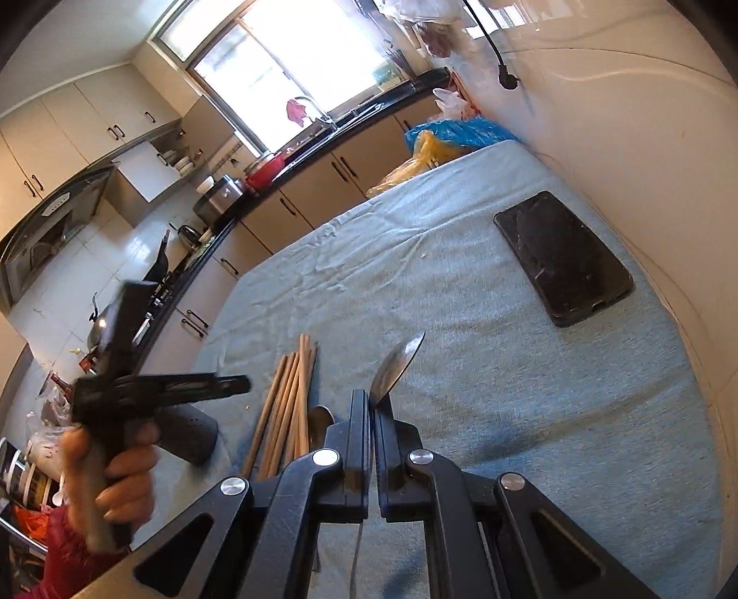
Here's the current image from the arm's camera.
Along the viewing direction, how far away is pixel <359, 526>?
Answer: 0.160 m.
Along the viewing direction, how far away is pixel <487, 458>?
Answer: 0.153 m.
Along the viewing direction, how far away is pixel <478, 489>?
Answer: 0.065 m.
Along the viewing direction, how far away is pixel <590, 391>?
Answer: 0.139 m.
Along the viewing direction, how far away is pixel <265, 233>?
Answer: 1.745 m.
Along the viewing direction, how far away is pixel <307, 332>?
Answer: 0.366 m.
